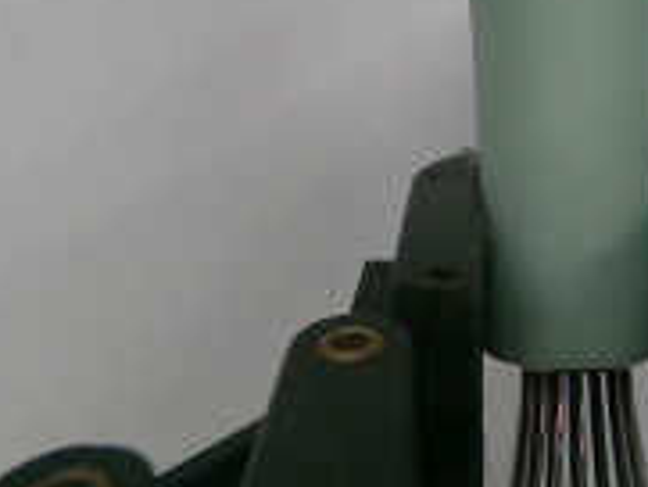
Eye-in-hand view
the whisk at (567, 51) camera range - 79 mm
distance camera to the spot at (252, 331) - 173 mm
camera range to the spot at (560, 266) - 86 mm
distance from camera to the spot at (48, 259) - 183 mm
nearest to cam (the spot at (141, 119)|the spot at (499, 127)) - the spot at (499, 127)
closer: the spot at (499, 112) or the spot at (467, 116) - the spot at (499, 112)
the whisk at (567, 51) / the spot at (48, 259) distance - 135 mm
